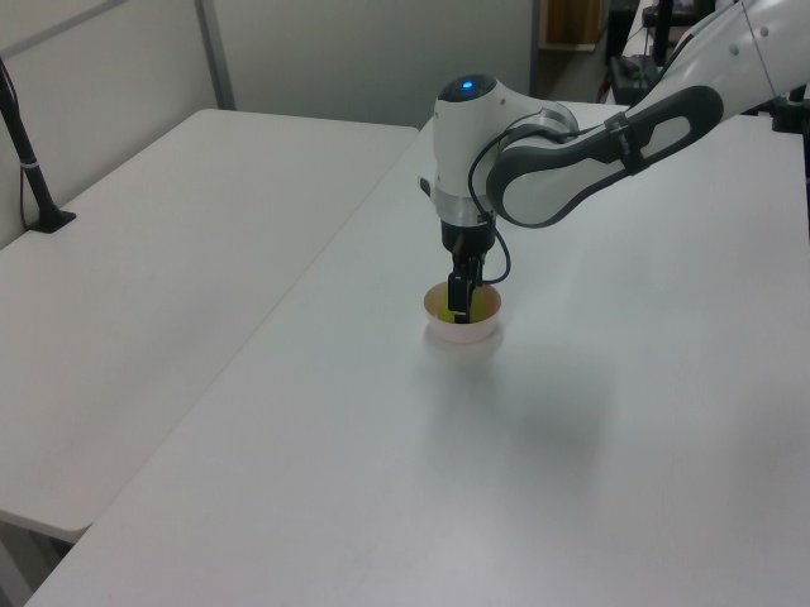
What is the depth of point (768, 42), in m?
0.76
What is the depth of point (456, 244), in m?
1.02
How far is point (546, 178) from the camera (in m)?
0.83
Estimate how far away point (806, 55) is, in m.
0.76
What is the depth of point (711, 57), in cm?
78.0
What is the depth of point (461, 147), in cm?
91.5
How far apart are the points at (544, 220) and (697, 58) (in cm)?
22.5
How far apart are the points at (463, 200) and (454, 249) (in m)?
0.09
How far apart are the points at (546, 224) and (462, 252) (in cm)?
17.6
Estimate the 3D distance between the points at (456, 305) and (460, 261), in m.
0.06
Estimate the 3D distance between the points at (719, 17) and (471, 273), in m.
0.43
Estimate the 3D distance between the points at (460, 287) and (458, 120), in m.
0.23
